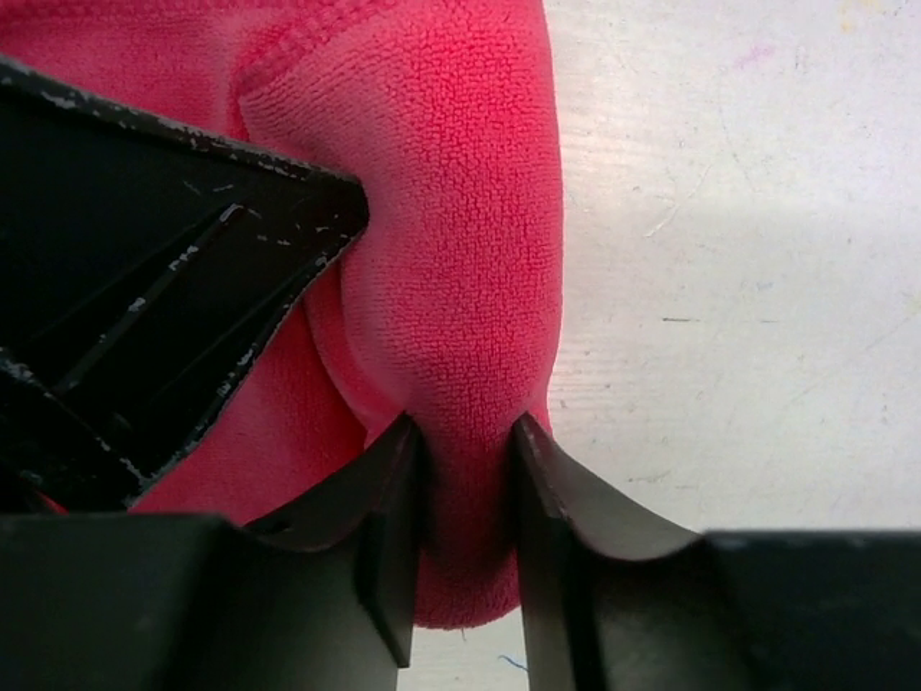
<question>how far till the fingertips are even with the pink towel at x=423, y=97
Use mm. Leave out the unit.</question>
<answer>31</answer>
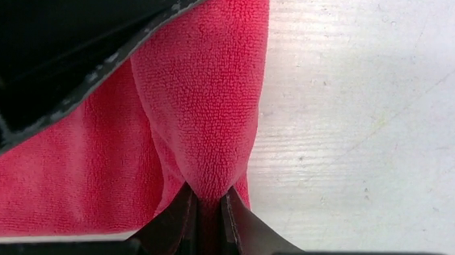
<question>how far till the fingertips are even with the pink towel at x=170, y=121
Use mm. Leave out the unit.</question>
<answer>9</answer>
